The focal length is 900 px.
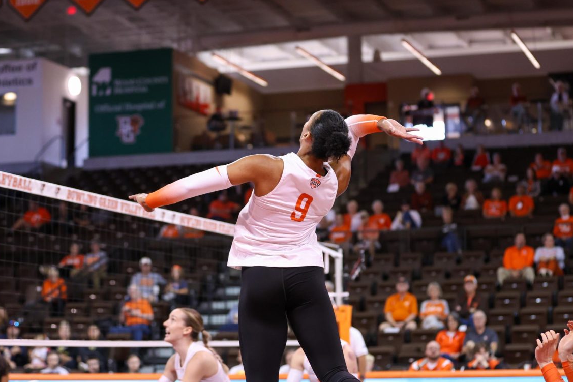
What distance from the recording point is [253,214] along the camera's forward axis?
3.82m

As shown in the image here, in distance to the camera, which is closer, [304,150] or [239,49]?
[304,150]

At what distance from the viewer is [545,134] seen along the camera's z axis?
19.8 metres

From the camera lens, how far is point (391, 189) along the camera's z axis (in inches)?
727

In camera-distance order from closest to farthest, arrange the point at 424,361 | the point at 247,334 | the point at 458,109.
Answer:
the point at 247,334, the point at 424,361, the point at 458,109

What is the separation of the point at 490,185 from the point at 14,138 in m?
13.5

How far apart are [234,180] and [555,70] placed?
2445cm

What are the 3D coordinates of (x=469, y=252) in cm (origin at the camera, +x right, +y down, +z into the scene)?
(284, 96, 1392)

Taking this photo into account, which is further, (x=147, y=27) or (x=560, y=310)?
(x=147, y=27)

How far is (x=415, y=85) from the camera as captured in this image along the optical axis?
87.3 feet

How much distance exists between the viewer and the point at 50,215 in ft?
59.3

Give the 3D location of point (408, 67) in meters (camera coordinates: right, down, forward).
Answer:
(3.81, -3.84, 27.96)

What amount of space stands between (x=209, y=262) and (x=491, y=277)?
4.70 metres

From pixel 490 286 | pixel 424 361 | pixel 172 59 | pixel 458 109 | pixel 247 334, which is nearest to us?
pixel 247 334

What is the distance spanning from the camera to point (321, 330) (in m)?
3.70

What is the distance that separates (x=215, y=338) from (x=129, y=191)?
9.24 metres

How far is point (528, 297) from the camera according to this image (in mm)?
12205

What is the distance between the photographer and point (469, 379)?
8.01 meters

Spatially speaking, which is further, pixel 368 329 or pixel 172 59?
pixel 172 59

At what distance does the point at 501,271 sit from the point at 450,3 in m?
11.8

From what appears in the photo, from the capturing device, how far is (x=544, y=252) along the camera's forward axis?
13.1 m

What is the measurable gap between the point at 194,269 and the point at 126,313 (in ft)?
7.93

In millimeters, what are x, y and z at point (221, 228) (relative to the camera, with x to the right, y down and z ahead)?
(-529, 308, 7346)
